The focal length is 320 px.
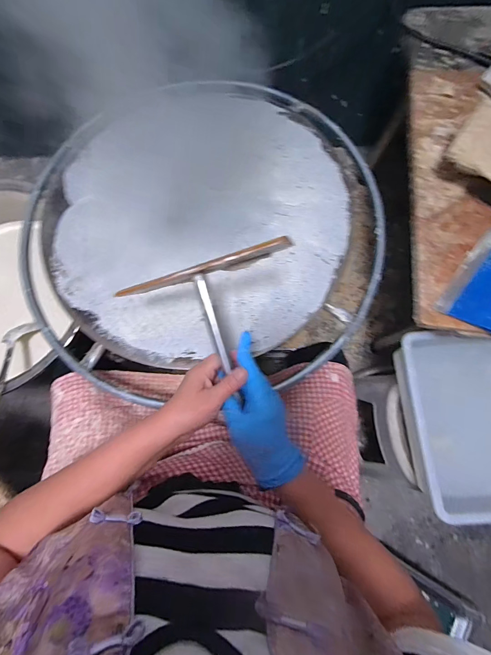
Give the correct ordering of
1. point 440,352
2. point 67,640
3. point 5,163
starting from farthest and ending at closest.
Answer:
point 5,163 → point 440,352 → point 67,640

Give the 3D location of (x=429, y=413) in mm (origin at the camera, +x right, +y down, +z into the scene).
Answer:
(371, 171, 672)

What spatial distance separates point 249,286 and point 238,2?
2.502 feet

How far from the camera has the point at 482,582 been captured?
987 mm

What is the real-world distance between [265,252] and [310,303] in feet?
0.677

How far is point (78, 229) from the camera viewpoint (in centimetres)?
56.5

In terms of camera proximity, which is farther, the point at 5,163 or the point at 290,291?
the point at 5,163

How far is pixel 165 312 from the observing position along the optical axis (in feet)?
1.762

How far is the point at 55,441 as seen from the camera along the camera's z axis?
1.846 ft

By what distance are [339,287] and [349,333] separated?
611 millimetres

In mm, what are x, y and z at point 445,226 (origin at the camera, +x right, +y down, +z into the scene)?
(368, -189, 598)

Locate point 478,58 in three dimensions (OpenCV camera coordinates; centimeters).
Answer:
(51.1, -59.5, 69.7)

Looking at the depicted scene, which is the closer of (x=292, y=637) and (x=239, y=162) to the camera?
(x=292, y=637)

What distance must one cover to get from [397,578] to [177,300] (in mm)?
459

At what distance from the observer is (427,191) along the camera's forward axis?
0.609 m

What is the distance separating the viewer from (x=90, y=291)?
54.9cm

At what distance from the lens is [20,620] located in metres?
0.210

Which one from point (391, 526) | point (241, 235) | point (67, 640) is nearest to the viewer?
point (67, 640)

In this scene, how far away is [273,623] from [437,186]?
0.698m

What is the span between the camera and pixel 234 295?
21.45 inches

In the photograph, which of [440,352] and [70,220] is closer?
[70,220]

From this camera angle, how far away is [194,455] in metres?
0.489

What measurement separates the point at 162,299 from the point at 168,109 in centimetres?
40.5
